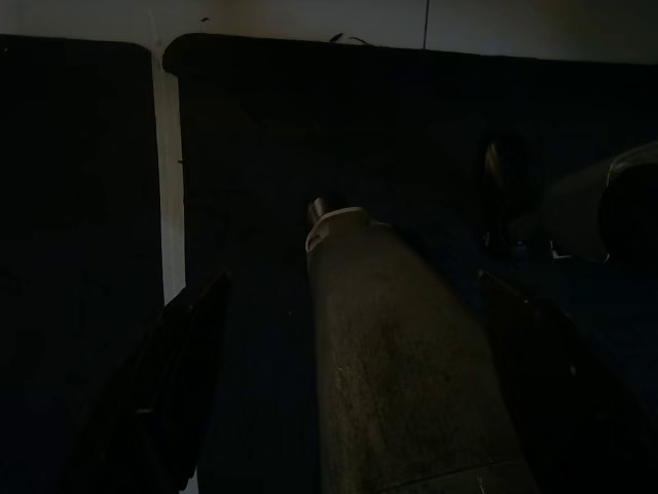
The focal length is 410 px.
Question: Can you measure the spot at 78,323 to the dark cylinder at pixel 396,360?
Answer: 57.6 centimetres

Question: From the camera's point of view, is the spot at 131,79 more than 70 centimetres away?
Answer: no

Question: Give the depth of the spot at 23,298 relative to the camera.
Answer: 54.6 centimetres

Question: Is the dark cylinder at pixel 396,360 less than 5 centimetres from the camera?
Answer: no

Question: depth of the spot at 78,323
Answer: 55.3 centimetres

